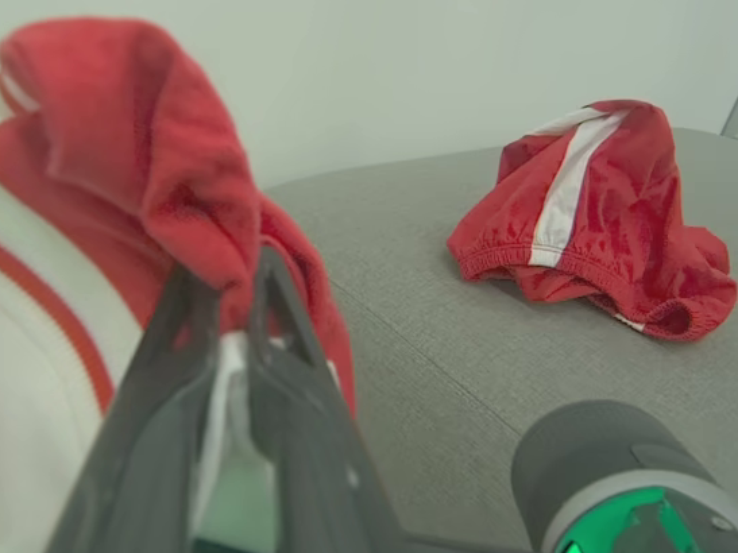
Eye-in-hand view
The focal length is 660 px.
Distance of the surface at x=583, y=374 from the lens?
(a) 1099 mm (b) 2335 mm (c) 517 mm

(c)

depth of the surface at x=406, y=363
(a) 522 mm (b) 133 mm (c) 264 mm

(a)

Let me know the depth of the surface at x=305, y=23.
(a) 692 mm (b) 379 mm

(a)

